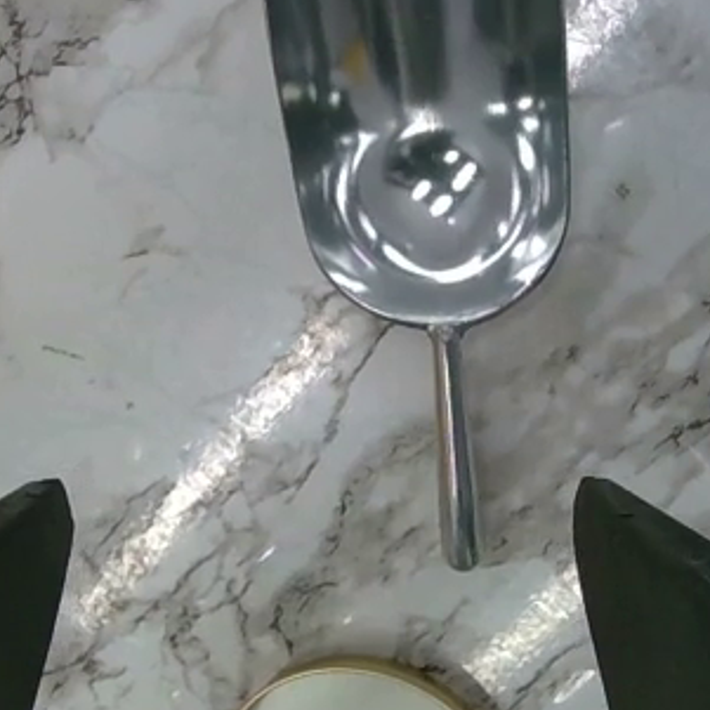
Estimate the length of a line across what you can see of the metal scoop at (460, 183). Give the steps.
Actual size ≈ 6.7 cm
Opposite edges: (297, 197), (570, 174)
Apparent size = √((570 − 297)² + (197 − 174)²) = 274 px
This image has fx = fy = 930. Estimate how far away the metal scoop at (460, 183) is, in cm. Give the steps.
Distance from the camera = focal length × actual size ÷ apparent size = 930 × 6.7 ÷ 274 = 22.7 cm
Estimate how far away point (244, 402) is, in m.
0.26
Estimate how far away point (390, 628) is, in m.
0.26
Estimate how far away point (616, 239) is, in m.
0.23
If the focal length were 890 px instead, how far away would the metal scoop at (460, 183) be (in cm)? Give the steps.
Distance from the camera = focal length × actual size ÷ apparent size = 890 × 6.7 ÷ 274 = 21.8 cm
